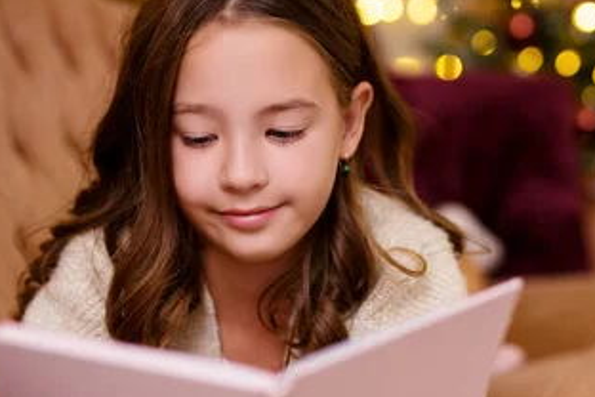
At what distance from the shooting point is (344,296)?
1.35m

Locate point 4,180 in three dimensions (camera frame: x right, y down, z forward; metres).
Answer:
(-0.44, -0.03, 1.89)

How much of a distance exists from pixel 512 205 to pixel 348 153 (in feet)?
5.15

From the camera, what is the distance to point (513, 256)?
113 inches

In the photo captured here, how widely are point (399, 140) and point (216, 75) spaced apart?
1.20ft

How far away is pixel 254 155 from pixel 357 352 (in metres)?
0.34

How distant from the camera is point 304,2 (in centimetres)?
126

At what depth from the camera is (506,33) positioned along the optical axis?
3.71 m

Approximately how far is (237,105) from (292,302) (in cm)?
28

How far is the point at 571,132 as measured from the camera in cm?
298

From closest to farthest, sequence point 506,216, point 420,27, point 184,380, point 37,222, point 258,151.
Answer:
point 184,380 → point 258,151 → point 37,222 → point 506,216 → point 420,27

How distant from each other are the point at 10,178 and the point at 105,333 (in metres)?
0.65

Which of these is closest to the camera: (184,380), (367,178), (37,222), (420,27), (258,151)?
(184,380)

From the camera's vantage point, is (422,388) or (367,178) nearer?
(422,388)

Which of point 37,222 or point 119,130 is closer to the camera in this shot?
point 119,130

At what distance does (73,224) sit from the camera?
4.45 feet

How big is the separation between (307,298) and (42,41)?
39.0 inches

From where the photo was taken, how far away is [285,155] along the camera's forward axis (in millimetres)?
1202

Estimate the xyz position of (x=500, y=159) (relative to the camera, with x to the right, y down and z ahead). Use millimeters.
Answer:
(492, -95, 2937)

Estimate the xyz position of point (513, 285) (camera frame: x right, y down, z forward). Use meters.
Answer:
(0.19, 0.08, 1.07)

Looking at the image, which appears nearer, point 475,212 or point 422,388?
point 422,388

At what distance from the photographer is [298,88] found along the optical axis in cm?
121

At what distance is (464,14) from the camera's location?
377 centimetres
